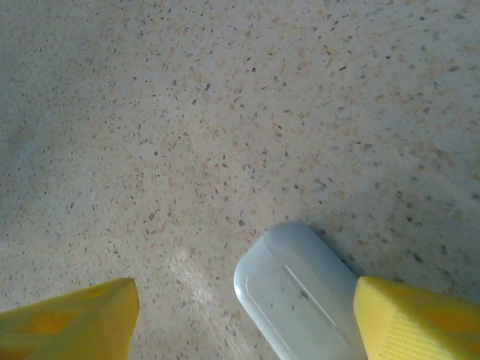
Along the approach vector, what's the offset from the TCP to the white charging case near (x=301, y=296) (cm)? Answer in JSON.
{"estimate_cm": 1.2}
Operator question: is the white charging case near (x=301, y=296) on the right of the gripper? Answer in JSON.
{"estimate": true}
